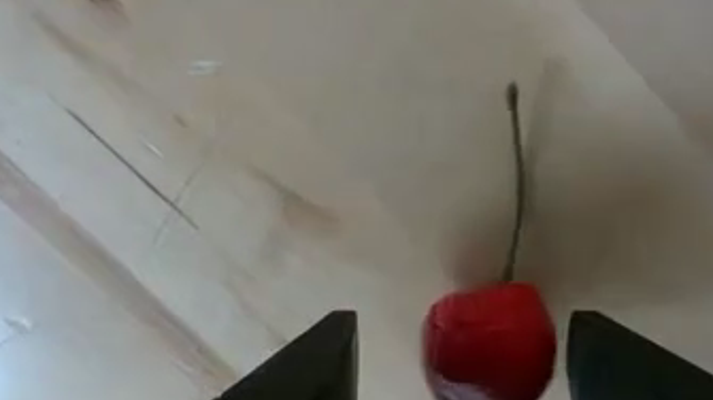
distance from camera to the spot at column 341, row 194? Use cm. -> It's roughly 12.1 centimetres from the lens.
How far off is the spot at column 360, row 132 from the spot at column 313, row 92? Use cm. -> That's roughly 1.0 centimetres.
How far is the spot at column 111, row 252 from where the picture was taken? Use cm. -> Somewhere near 13.2 centimetres.
